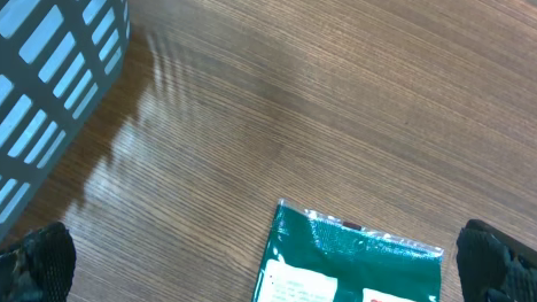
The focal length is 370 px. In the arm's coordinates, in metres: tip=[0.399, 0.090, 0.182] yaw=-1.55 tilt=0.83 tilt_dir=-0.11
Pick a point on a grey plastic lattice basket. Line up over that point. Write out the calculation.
Grey plastic lattice basket: at (16, 24)
Going straight down, the gripper lands at: (227, 250)
Gap right in the image ≈ -0.095 m
Gap up in the image ≈ 0.080 m
Image right, in the arm's axes = (cos(yaw), sin(yaw)) = (cos(-1.55), sin(-1.55)) = (0.021, -1.000)
Image up, in the arm's axes = (-sin(yaw), cos(yaw)) = (1.000, 0.021)
Move = gap right × image right + gap up × image up = -0.095 × (0.021, -1.000) + 0.080 × (1.000, 0.021) = (0.078, 0.097) m
New position = tip + move = (0.399, 0.090) + (0.078, 0.097) = (0.477, 0.187) m
Distance to move = √(0.078² + 0.097²) = 0.124 m
Already lined up (within 0.02 m)? 0.124 ≥ 0.02, so no
